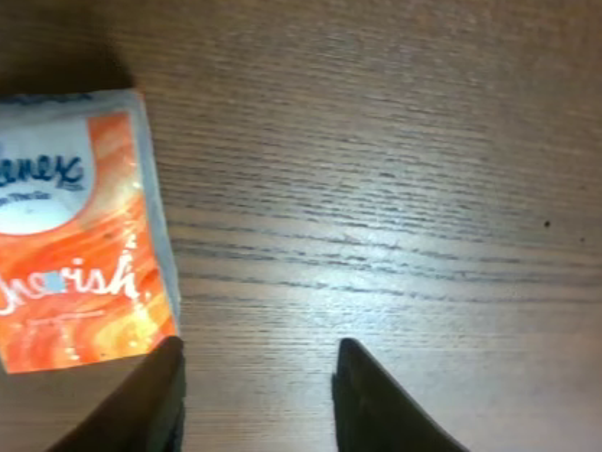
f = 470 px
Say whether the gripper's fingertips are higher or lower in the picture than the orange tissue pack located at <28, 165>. The gripper's fingertips are lower in the picture.
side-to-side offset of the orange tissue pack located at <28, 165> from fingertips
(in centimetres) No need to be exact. For the orange tissue pack located at <28, 165>: 5 cm left.
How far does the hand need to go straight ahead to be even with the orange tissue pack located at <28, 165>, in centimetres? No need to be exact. I'd say 2 cm.
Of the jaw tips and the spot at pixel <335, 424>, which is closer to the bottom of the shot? The spot at pixel <335, 424> is closer to the bottom edge than the jaw tips.
